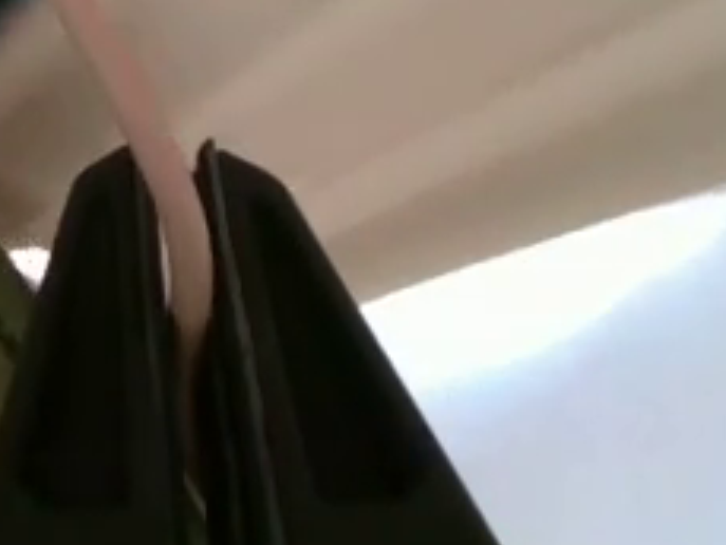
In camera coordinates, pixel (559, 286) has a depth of 110.5 centimeters.
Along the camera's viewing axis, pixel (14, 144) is 95.5 centimeters out.
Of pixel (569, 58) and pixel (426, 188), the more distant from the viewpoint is pixel (426, 188).
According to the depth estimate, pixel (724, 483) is 97.8 centimeters from the camera.
